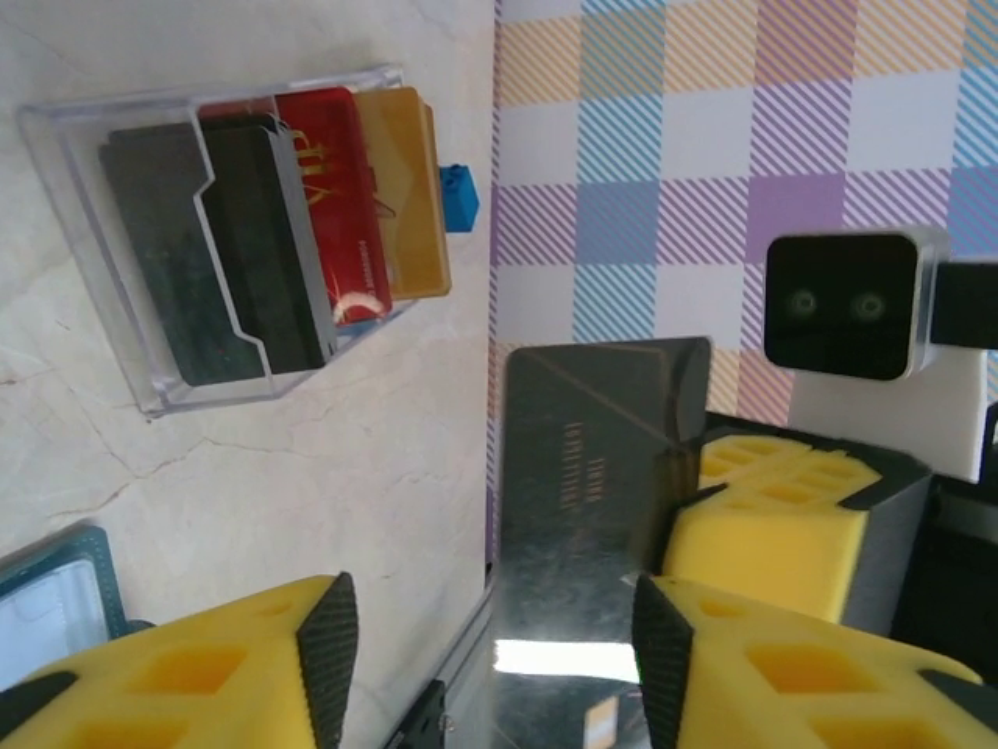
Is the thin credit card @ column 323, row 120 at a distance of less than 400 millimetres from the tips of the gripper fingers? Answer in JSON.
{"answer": true}

